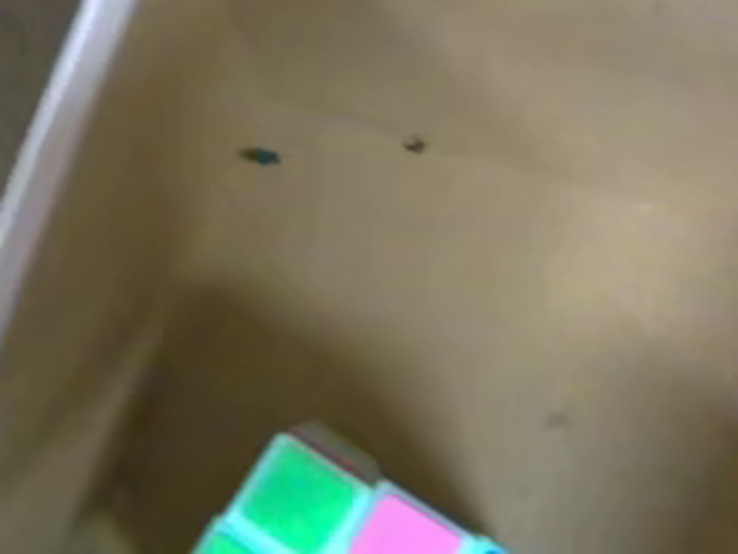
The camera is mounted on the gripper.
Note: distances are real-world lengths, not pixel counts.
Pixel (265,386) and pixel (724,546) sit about 0.105 m from each other.
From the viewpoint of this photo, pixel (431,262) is 0.239 m away.
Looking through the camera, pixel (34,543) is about 0.195 m away.
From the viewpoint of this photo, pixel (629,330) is 0.234 m away.
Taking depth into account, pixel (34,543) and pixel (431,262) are 0.114 m apart.
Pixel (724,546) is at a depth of 0.222 m.
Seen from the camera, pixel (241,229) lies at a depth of 0.242 m.
